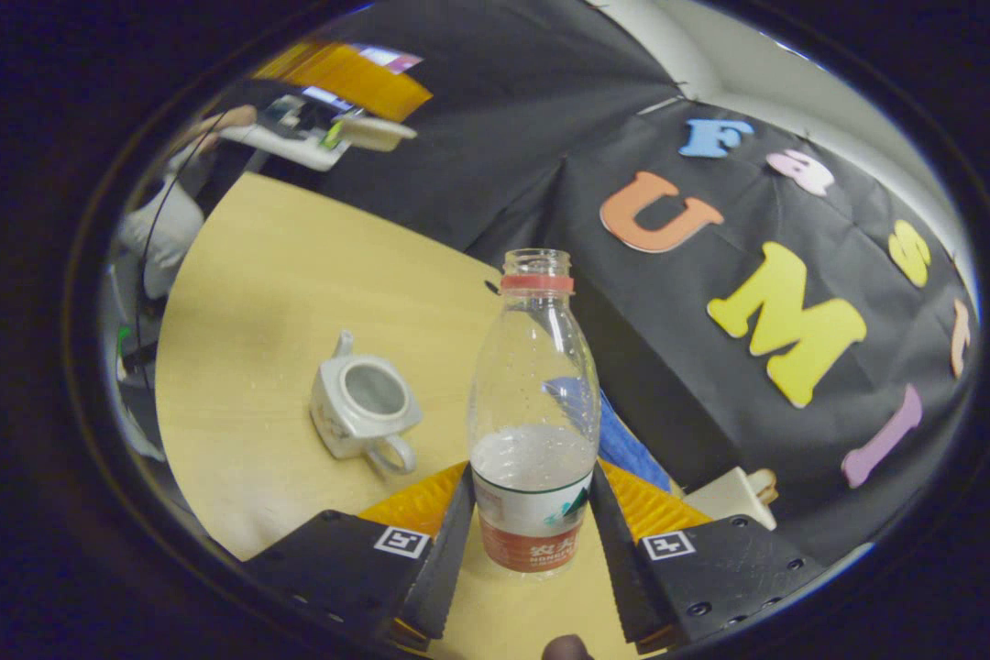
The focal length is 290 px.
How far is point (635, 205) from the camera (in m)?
0.730
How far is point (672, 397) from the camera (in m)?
0.569
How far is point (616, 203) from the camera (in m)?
0.760
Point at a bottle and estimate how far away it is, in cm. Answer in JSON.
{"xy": [533, 409], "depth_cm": 10.5}
